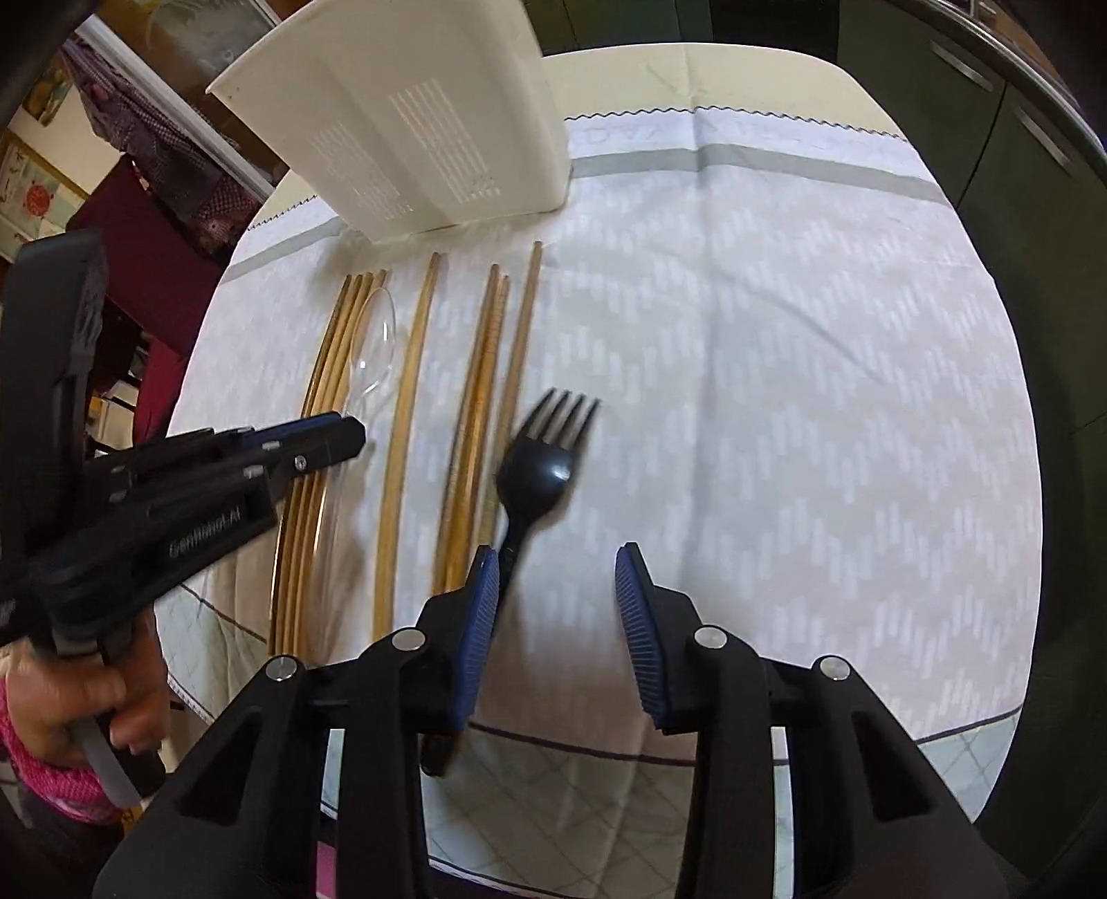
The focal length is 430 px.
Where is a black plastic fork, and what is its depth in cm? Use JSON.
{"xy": [536, 472], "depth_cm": 14.8}
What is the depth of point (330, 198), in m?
0.185
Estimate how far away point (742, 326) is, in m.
0.153
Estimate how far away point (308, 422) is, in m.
0.160
